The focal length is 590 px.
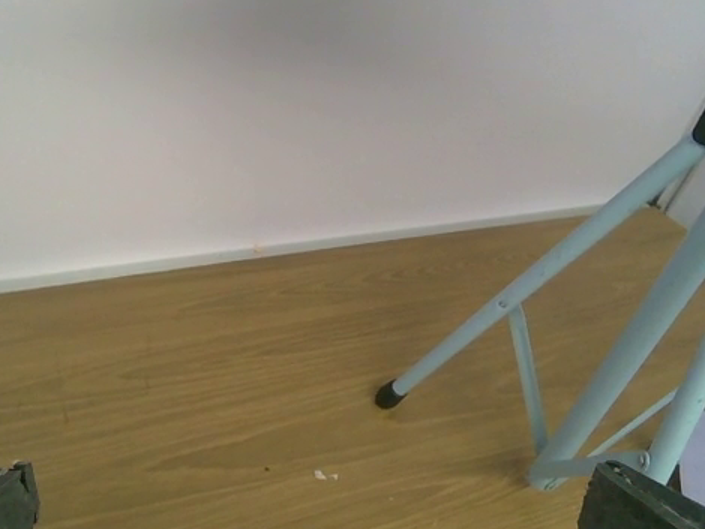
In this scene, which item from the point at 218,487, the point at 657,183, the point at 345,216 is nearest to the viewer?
the point at 657,183

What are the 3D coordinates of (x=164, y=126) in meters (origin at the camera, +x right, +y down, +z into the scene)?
(-0.168, -0.123, 0.518)

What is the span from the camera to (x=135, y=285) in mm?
547

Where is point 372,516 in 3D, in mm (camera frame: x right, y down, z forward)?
(14, 178, 411)

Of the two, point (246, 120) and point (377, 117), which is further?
point (377, 117)

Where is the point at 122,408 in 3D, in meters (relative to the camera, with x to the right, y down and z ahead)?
(-0.178, 0.111, 0.437)

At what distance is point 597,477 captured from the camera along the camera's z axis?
9.1 centimetres

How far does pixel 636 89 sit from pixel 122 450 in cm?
71.8

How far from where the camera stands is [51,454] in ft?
1.294

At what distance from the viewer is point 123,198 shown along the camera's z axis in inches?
21.35

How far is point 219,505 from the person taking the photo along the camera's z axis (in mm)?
392

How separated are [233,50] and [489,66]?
0.281 metres

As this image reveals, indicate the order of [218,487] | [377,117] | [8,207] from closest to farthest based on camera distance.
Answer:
[218,487] < [8,207] < [377,117]

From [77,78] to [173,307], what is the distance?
211 mm

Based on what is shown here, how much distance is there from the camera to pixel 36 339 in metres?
0.472

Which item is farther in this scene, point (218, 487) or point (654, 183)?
point (218, 487)

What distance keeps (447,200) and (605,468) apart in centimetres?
66.2

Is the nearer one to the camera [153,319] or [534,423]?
[534,423]

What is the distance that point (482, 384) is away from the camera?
53.5cm

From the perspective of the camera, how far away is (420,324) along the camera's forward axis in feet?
1.907

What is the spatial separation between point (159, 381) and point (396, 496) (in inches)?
8.15

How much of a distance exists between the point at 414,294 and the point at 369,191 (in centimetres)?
13.4

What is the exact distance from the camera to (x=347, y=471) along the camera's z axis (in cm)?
43.5
